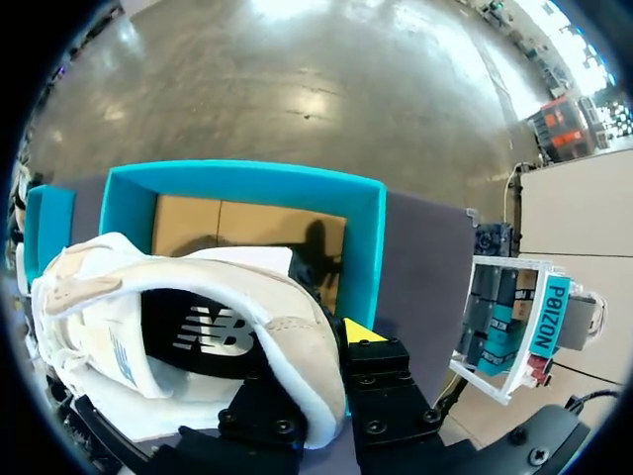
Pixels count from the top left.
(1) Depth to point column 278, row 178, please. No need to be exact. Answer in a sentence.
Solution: Its depth is about 211 millimeters.
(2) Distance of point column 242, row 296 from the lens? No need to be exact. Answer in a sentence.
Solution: I'd say 73 millimeters.
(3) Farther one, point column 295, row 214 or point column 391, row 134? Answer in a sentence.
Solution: Point column 391, row 134 is deeper.
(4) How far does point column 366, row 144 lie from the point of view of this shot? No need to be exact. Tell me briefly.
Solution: Somewhere near 1193 millimeters.
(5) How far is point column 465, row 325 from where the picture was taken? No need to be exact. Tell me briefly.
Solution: Around 1141 millimeters.
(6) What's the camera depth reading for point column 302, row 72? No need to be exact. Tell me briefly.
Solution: 1118 millimeters or so.
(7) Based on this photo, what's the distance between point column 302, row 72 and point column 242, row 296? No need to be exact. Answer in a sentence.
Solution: My estimate is 1635 millimeters.
